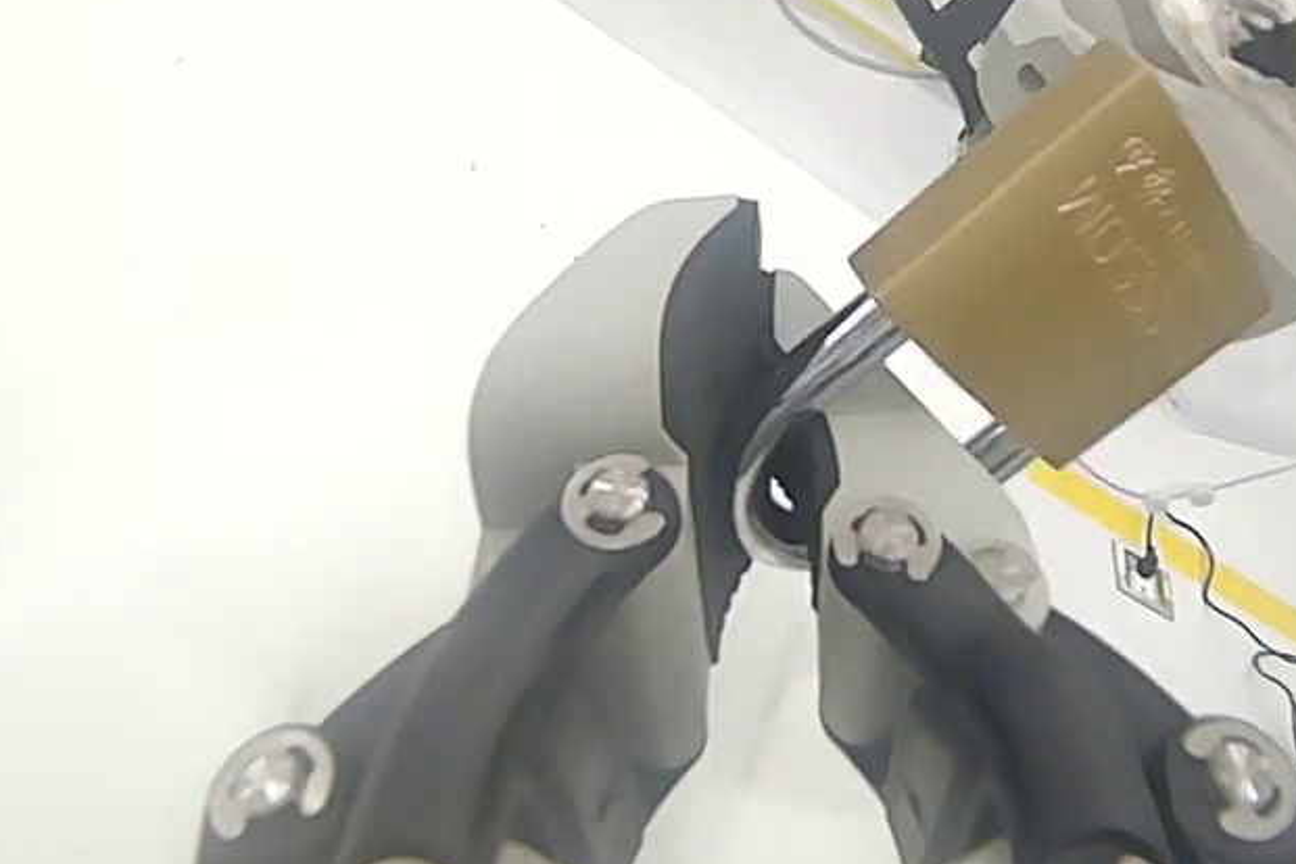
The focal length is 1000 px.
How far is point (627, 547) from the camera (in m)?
0.090
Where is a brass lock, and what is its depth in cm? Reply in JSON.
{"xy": [1069, 268], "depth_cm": 11.6}
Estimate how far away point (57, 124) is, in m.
0.369
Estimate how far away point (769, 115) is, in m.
2.411
